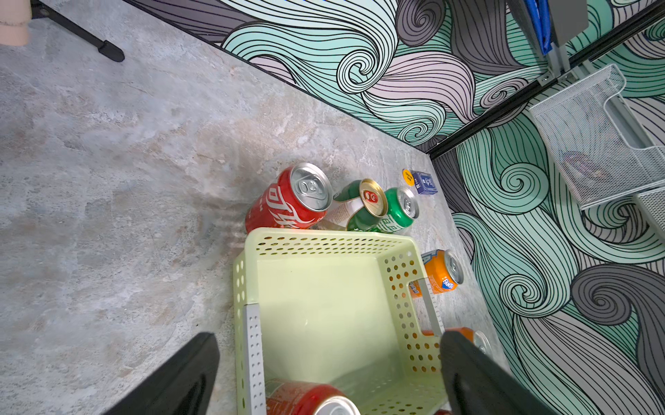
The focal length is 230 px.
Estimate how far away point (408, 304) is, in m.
0.389
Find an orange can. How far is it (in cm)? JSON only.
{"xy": [444, 271], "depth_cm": 36.4}
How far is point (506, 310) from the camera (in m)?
0.704
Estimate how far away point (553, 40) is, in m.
0.374
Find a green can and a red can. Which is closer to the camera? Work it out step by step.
Green can: at (400, 217), depth ≈ 35.3 cm
Red can: at (294, 202), depth ≈ 23.3 cm
Compare the depths: 23.3 < 35.3
Answer: red can
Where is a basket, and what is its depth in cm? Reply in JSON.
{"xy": [333, 329], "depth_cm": 32.7}
